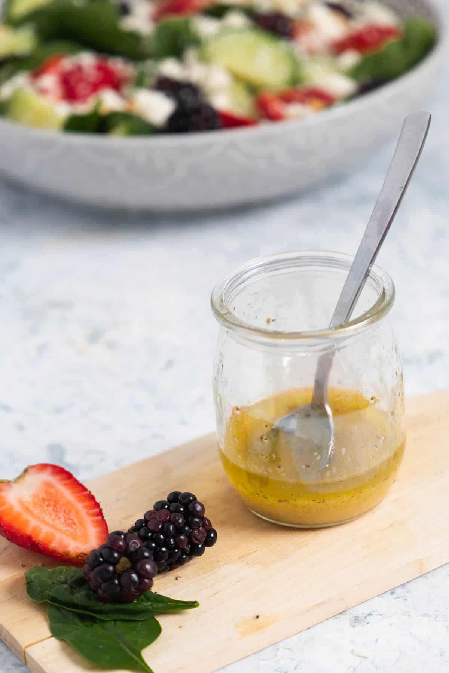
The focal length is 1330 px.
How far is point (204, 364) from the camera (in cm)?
58.3
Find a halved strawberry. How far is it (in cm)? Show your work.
Pixel: (290, 96)
Edges: (257, 105), (334, 96)
Size in the image = √((334 - 257)² + (105 - 96)²) = 78 px
Physical size ≈ 4.1 cm
Distance from the camera = focal length × physical size / size in the image = 1330 × 4.1 / 78 = 69.9 cm
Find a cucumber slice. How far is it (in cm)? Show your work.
Pixel: (254, 57)
Edges: (207, 42), (297, 72)
Size in the image = √((297 - 207)² + (72 - 42)²) = 95 px
Physical size ≈ 5.3 cm
Distance from the camera = focal length × physical size / size in the image = 1330 × 5.3 / 95 = 74.2 cm
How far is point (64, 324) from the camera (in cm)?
61.8
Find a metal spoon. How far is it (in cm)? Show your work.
Pixel: (369, 247)
Edges: (299, 449), (421, 112)
Size in the image = √((421 - 299)² + (449 - 112)²) = 358 px
Physical size ≈ 12.1 cm
Distance from the camera = focal length × physical size / size in the image = 1330 × 12.1 / 358 = 45.0 cm
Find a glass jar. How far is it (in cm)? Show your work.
Pixel: (284, 383)
Edges: (290, 254), (322, 524)
Size in the image = √((322 - 290)² + (524 - 254)²) = 272 px
Physical size ≈ 9.4 cm
Distance from the camera = focal length × physical size / size in the image = 1330 × 9.4 / 272 = 46.0 cm
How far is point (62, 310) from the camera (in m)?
0.630
